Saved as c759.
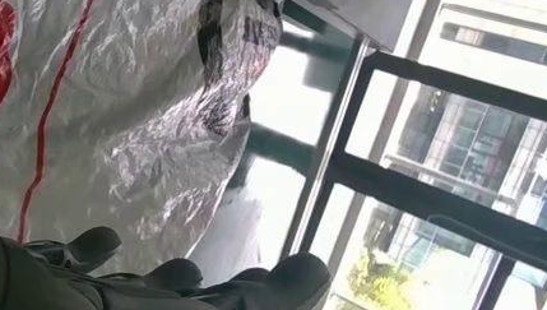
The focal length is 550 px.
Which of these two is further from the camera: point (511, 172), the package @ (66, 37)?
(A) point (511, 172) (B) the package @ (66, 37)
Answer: (A)
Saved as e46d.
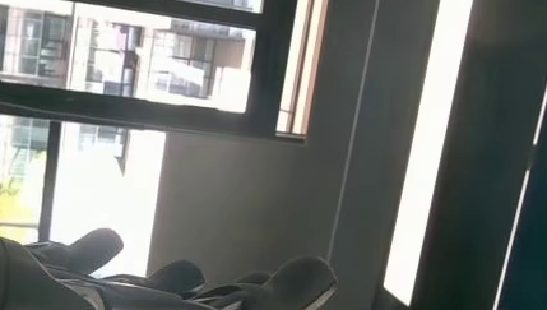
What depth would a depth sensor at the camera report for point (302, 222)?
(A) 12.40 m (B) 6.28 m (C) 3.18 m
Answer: (C)
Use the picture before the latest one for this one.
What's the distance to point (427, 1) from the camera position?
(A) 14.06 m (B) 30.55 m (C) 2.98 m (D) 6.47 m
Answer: (C)
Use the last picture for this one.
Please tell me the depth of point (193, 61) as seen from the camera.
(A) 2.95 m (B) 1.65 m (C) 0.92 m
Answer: (A)
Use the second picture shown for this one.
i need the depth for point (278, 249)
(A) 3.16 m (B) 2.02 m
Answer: (A)
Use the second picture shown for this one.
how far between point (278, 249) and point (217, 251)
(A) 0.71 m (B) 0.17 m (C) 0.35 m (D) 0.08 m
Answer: (C)
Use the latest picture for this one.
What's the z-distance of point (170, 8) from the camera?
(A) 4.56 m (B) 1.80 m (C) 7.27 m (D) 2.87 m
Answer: (D)
